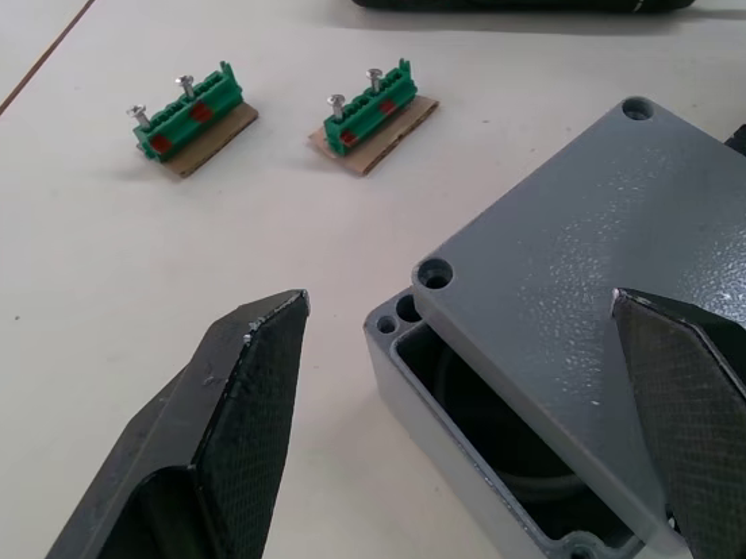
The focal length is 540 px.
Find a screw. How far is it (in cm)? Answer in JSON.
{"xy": [335, 100], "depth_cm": 19.6}
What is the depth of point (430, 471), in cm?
14.6
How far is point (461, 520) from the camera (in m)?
0.140
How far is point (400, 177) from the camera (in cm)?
20.9
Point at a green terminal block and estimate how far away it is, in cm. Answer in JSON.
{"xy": [362, 116], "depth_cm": 20.6}
